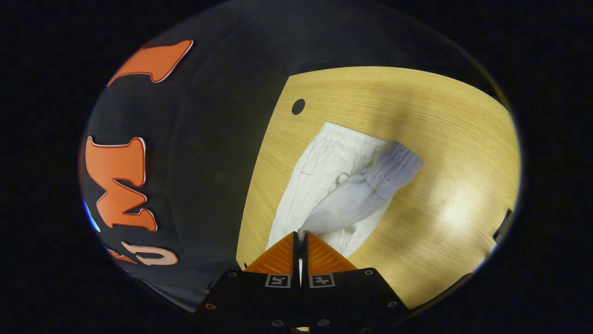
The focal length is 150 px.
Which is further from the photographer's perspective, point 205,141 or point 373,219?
point 205,141

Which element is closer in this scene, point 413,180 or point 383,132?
point 413,180

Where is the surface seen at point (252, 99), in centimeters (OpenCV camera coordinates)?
(-14.3, -25.6, 41.0)

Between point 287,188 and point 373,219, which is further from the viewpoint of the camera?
point 287,188

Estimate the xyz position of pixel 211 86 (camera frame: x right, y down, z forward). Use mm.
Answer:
(-235, -259, 292)

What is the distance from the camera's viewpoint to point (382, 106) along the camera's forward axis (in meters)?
0.21

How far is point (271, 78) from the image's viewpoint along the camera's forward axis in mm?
412

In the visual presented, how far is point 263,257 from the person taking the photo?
8.9cm

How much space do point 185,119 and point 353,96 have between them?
416 millimetres

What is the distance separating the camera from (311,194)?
0.994 feet

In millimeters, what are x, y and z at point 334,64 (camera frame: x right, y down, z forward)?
(144, -472, 428)

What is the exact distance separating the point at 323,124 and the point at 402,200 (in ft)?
0.79

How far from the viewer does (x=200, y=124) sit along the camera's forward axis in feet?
1.08

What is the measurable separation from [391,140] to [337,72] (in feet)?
0.85

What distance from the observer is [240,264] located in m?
0.64

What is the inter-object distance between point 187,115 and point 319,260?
1.433ft

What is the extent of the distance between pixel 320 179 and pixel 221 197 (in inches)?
15.54

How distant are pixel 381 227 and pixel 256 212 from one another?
427mm

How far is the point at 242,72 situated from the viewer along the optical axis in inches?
12.93

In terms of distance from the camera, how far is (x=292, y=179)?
352 mm

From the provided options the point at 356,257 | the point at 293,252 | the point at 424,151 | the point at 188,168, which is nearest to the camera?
the point at 293,252

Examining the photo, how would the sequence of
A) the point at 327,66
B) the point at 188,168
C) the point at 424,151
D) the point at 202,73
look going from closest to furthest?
the point at 424,151
the point at 202,73
the point at 188,168
the point at 327,66

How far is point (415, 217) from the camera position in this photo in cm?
14.8
